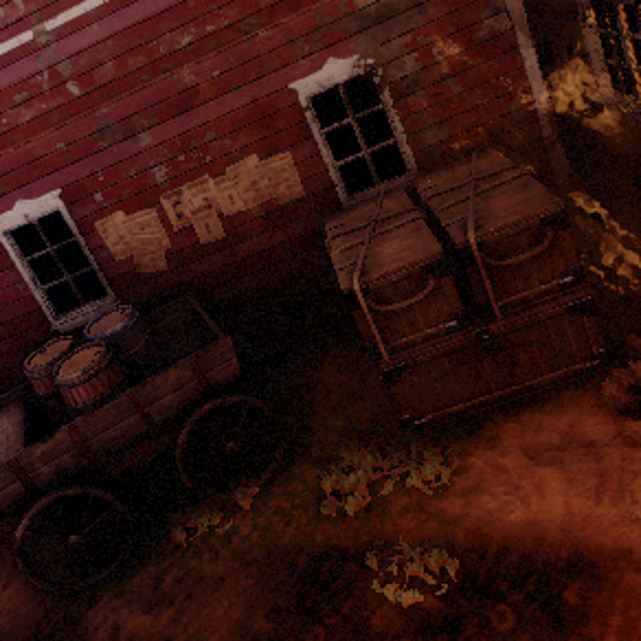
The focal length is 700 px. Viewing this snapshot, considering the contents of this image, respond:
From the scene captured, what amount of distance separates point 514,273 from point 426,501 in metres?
2.20

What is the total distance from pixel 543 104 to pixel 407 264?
297cm

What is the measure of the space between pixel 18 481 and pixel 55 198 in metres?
3.35

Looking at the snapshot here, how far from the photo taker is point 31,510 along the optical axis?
6.56m

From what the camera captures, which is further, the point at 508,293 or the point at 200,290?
the point at 200,290

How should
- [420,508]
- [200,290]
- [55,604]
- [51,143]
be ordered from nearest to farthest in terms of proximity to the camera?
1. [420,508]
2. [55,604]
3. [51,143]
4. [200,290]

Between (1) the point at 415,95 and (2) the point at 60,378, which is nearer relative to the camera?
(2) the point at 60,378

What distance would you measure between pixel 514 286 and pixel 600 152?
296 cm

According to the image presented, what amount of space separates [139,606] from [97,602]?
0.53 m

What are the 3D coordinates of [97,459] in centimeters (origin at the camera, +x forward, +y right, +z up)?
(683, -222, -136)

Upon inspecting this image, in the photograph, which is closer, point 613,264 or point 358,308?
point 358,308

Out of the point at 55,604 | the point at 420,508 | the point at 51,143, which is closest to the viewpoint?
the point at 420,508

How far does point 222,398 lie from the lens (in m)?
7.02

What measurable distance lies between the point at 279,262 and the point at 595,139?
3.98 meters

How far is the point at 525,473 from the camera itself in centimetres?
639

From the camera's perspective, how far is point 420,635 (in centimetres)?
546

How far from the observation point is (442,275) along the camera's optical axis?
21.6 feet

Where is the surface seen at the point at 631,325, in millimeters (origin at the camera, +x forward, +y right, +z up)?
(7400, 2981, -10)

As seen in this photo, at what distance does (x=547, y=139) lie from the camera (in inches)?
324

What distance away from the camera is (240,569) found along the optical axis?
6.62 m

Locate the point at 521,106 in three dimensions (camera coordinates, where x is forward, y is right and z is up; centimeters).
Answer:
(804, 219, 242)

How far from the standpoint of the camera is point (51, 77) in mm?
7393

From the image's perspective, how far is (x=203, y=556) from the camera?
272 inches
